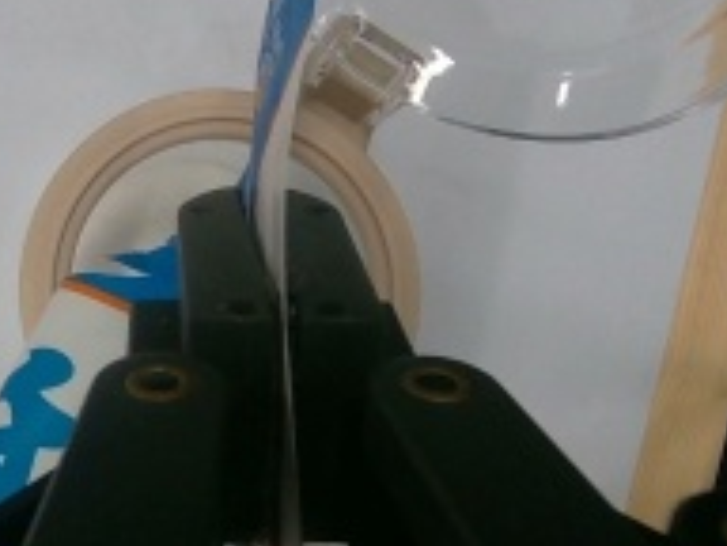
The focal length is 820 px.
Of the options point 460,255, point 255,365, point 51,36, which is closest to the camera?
point 255,365

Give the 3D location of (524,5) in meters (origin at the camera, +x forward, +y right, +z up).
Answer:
(0.293, 0.052, 0.090)

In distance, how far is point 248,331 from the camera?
0.084 metres

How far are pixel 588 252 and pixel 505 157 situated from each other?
4.2 centimetres

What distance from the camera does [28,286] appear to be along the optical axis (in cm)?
14.7

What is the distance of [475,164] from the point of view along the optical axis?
0.282 m

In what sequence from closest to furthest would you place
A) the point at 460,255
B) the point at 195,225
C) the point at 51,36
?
the point at 195,225 < the point at 51,36 < the point at 460,255

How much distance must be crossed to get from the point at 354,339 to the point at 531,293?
20.6cm

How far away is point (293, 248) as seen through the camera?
4.05 inches

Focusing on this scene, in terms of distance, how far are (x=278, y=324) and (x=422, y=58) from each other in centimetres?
8.2

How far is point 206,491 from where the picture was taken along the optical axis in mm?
62

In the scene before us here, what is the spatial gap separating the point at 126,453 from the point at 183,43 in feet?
0.693

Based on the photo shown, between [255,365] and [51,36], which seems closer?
[255,365]

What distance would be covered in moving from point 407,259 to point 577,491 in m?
0.107

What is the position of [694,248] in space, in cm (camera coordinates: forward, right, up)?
(31.5, 11.3, 0.8)

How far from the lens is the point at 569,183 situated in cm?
29.3

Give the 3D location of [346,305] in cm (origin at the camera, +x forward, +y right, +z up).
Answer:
(9.0, -0.2, -0.3)

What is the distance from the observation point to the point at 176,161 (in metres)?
0.161

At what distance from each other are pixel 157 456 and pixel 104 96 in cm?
20.2

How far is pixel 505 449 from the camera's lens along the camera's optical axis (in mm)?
71

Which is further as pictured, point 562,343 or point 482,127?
point 562,343

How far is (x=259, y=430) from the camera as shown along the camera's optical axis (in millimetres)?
86

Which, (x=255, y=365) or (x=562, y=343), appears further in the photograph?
(x=562, y=343)
